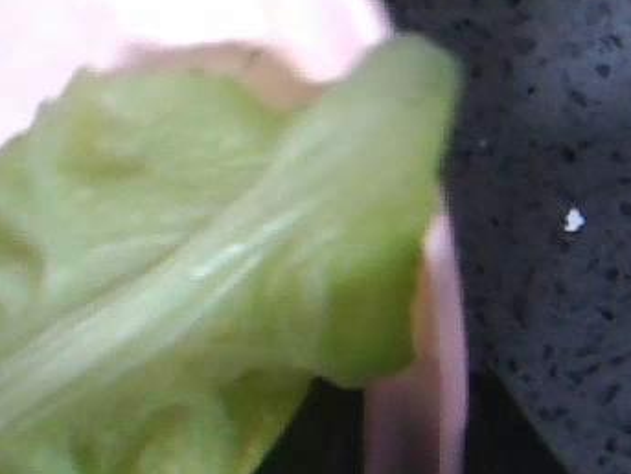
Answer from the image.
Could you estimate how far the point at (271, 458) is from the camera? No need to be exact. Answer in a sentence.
Along the camera's viewing axis, the point at (271, 458) is 9 centimetres out.

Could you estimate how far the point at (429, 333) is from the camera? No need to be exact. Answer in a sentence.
Along the camera's viewing axis, the point at (429, 333) is 10 centimetres out.

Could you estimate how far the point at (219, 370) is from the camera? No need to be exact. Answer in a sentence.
Along the camera's viewing axis, the point at (219, 370) is 11 centimetres out.

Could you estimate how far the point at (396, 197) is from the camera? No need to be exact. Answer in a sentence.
Along the camera's viewing axis, the point at (396, 197) is 10 centimetres out.

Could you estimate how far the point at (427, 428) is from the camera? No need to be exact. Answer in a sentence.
Along the camera's viewing axis, the point at (427, 428) is 11 centimetres out.

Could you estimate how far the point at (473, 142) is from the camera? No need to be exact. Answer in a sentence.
Along the camera's viewing axis, the point at (473, 142) is 13 centimetres out.

